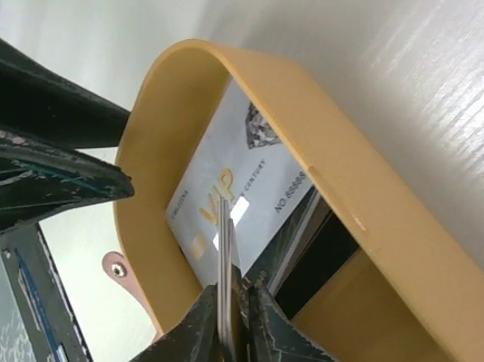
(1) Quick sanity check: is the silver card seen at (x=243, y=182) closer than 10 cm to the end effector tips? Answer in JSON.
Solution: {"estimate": true}
